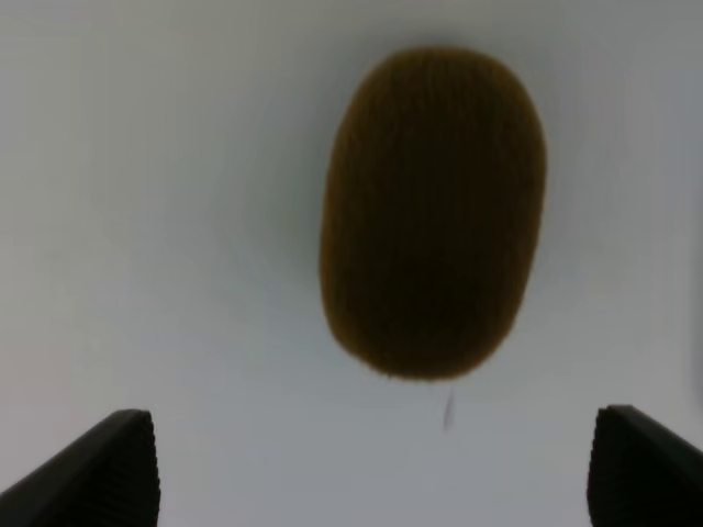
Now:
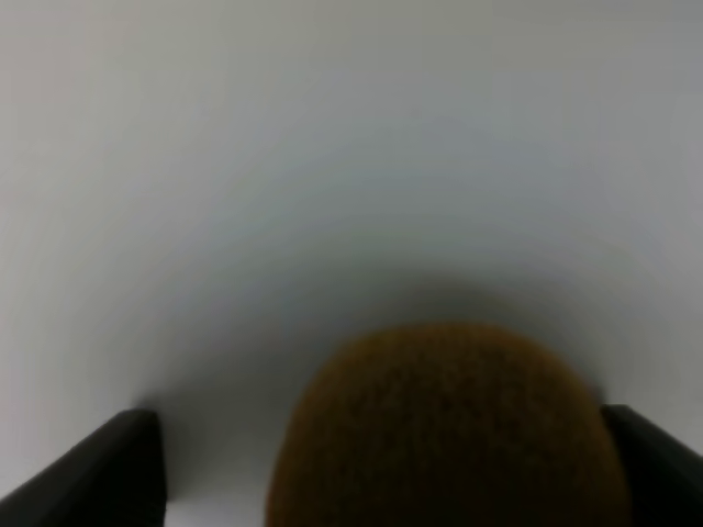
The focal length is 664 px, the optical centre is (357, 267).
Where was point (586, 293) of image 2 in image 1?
[517, 66]
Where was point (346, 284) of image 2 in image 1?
[362, 60]
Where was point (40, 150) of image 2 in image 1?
out of view
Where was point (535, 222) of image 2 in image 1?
[483, 15]
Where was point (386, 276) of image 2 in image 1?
[387, 53]
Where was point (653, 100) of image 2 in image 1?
out of view
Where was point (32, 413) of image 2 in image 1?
[160, 149]
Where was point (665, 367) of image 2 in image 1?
[569, 118]
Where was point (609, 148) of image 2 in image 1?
out of view
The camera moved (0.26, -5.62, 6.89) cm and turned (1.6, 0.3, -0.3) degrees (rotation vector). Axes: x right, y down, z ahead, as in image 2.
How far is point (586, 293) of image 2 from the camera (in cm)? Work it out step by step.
Same point in image 1: (517, 66)
Lens distortion: small
Corrected for the turn = (517, 66) rotated by (-1.6, -0.3, 0.3) degrees = (513, 87)
Disparity in y = 87 − 293 = -206 px
Pixels from centre = 87 − 267 = -180 px
Depth = (focal length × move down − pixels from centre × move ahead) / disparity = (664 × (-5.62) − (-180) × 6.89) / (-206) = (-3731.68 − (-1240.2)) / (-206) = -2491.48 / (-206) = 12.1 cm
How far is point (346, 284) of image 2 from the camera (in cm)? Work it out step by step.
Same point in image 1: (362, 60)
Lens distortion: small
Corrected for the turn = (362, 60) rotated by (-1.6, -0.3, 0.3) degrees = (360, 80)
Disparity in y = 80 − 284 = -204 px
Pixels from centre = 80 − 267 = -187 px
Depth = (focal length × move down − pixels from centre × move ahead) / disparity = (664 × (-5.62) − (-187) × 6.89) / (-204) = (-3731.68 − (-1288.43)) / (-204) = -2443.25 / (-204) = 12.0 cm
